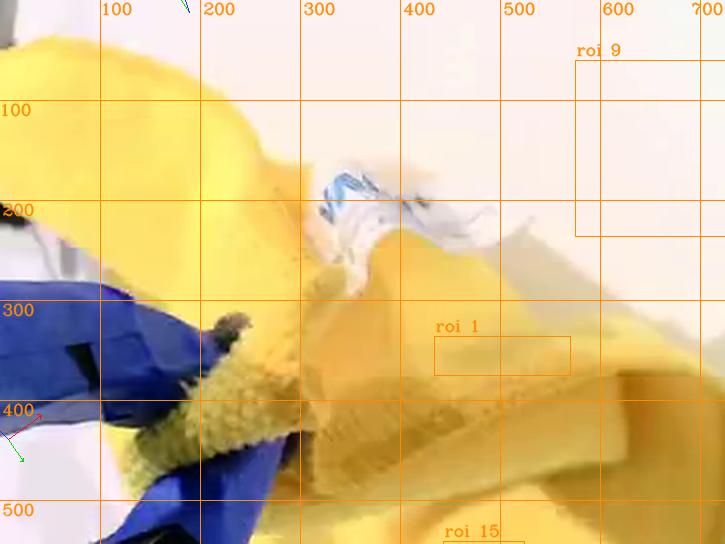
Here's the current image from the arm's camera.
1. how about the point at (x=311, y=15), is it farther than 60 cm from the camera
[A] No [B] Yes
A
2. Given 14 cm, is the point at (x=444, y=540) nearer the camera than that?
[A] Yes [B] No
B
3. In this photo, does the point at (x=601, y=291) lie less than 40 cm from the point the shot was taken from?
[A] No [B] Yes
B
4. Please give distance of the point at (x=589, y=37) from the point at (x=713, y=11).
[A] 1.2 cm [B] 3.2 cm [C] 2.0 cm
B
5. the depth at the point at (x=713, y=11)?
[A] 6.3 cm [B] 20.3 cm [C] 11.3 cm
B
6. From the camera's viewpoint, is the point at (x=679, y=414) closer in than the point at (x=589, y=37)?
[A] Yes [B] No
A
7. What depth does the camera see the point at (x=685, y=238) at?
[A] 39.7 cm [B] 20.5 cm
B
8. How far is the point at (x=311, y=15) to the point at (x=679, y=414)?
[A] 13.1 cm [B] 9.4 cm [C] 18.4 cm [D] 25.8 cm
C
